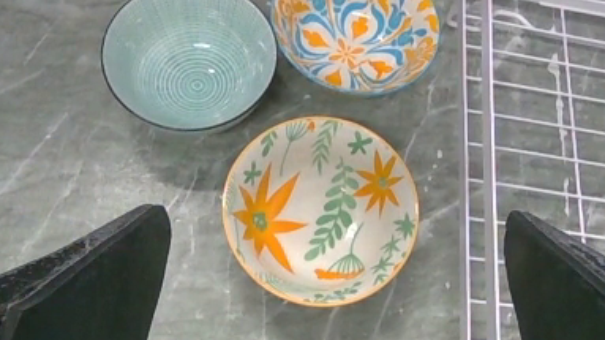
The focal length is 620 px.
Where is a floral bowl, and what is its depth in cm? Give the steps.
Pixel: (353, 19)
Endpoints: (272, 24), (438, 24)
Apparent span = 438 - 272 = 166 px
Physical span ≈ 12.0 cm
Distance = focal length · physical span / apparent span = 620 · 12.0 / 166 = 44.8 cm
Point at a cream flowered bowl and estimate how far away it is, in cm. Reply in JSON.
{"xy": [318, 198], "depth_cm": 42.4}
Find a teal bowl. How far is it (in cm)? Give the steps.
Pixel: (188, 48)
Endpoints: (101, 56), (275, 56)
Apparent span = 275 - 101 = 174 px
Physical span ≈ 11.1 cm
Distance = focal length · physical span / apparent span = 620 · 11.1 / 174 = 39.6 cm
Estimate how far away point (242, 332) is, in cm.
39.2
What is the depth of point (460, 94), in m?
0.49
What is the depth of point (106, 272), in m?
0.11
